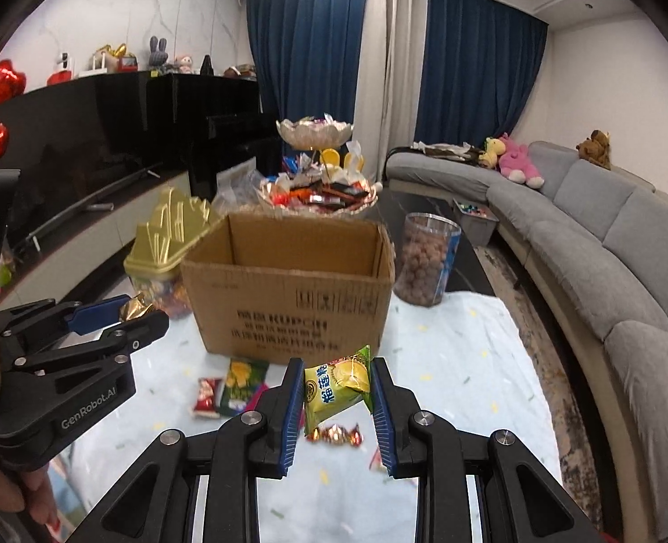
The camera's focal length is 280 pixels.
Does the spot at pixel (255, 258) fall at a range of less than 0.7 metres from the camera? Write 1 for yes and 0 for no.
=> 1
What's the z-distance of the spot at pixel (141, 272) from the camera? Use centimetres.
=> 35.8 centimetres
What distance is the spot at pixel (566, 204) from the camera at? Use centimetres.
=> 138.2 centimetres
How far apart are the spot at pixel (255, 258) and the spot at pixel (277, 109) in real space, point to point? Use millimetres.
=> 2609 millimetres
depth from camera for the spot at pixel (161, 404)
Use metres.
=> 0.273 metres
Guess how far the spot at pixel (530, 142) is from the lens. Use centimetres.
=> 210.0 centimetres
